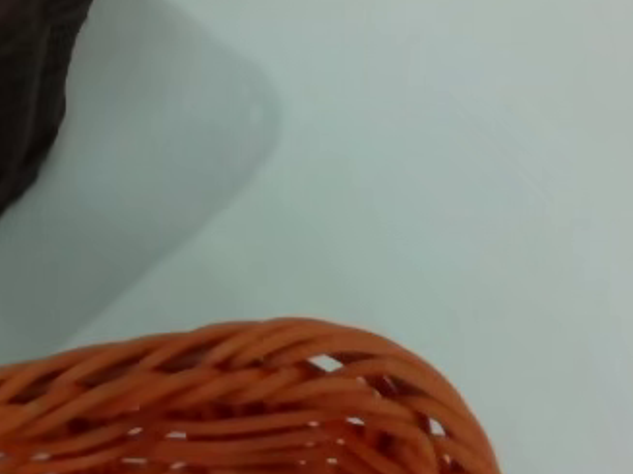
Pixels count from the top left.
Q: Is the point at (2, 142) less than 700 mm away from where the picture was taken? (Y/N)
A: Y
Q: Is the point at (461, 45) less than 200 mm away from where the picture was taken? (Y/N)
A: N
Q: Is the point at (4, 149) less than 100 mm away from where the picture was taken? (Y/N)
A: N
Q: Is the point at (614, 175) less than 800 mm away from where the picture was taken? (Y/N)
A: Y
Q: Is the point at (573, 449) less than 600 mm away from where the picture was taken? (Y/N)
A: Y
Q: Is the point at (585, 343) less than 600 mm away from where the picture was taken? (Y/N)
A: Y
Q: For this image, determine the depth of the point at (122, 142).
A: 362 mm
